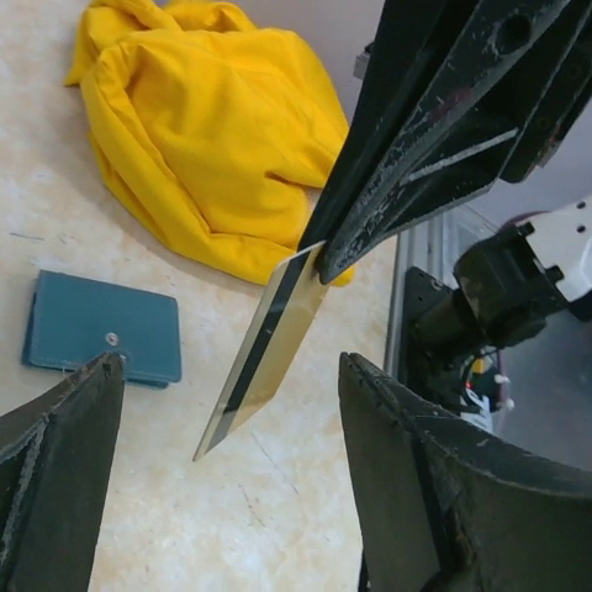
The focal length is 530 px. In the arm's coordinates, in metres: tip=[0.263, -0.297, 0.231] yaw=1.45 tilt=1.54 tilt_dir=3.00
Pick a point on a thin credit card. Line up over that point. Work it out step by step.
Thin credit card: pixel (294, 292)
Going straight down, the gripper lands at: (79, 542)
Gap right in the picture ~ 0.016 m
Gap up in the picture ~ 0.022 m
Picture right, in the arm's axes = (cos(yaw), sin(yaw)) = (cos(1.45), sin(1.45)) = (0.121, 0.993)
Picture up, in the arm's axes = (-sin(yaw), cos(yaw)) = (-0.993, 0.121)
Move = gap right * picture right + gap up * picture up = 0.016 * (0.121, 0.993) + 0.022 * (-0.993, 0.121) = (-0.020, 0.019) m
New position = tip + move = (0.263, -0.297) + (-0.020, 0.019) = (0.243, -0.278) m
Distance to move = sqrt((-0.020)**2 + 0.019**2) = 0.028 m
Lined up already (within 0.02 m)? 0.028 >= 0.02, so no
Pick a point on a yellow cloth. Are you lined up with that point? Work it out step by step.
Yellow cloth: pixel (217, 122)
Going straight down, the gripper lands at: (79, 542)
Gap right in the picture ~ 0.044 m
Gap up in the picture ~ 0.310 m
Picture right, in the arm's axes = (cos(yaw), sin(yaw)) = (cos(1.45), sin(1.45)) = (0.121, 0.993)
Picture up, in the arm's axes = (-sin(yaw), cos(yaw)) = (-0.993, 0.121)
Move = gap right * picture right + gap up * picture up = 0.044 * (0.121, 0.993) + 0.310 * (-0.993, 0.121) = (-0.303, 0.081) m
New position = tip + move = (0.263, -0.297) + (-0.303, 0.081) = (-0.040, -0.216) m
Distance to move = sqrt((-0.303)**2 + 0.081**2) = 0.314 m
Lined up (within 0.02 m)? 0.314 >= 0.02, so no
